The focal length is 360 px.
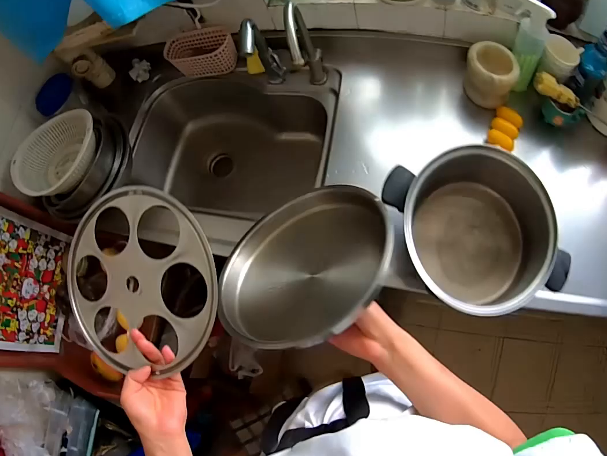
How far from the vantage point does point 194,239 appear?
1.251ft

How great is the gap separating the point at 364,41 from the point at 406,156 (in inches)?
19.70

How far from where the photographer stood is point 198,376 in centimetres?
113.6

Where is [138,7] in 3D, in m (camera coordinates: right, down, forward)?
(-0.215, -0.305, 0.380)

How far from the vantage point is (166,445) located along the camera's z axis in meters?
0.33

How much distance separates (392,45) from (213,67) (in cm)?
45.8

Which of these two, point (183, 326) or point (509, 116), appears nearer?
point (183, 326)

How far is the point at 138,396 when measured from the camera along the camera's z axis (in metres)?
0.36

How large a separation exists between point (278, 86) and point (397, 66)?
0.35 meters

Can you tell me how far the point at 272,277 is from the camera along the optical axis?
1.643 feet

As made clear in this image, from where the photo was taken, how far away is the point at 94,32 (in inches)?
20.96

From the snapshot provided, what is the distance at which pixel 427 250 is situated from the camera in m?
0.61

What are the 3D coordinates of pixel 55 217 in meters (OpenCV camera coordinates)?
(-0.626, -0.025, 0.744)

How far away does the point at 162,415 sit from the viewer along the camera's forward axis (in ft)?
1.16

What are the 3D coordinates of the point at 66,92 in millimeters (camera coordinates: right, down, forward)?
(-602, -358, 720)

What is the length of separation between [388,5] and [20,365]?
1.28m

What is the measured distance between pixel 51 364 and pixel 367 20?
1203mm

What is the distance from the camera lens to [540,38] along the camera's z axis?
513 millimetres

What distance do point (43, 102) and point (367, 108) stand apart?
98.2 centimetres
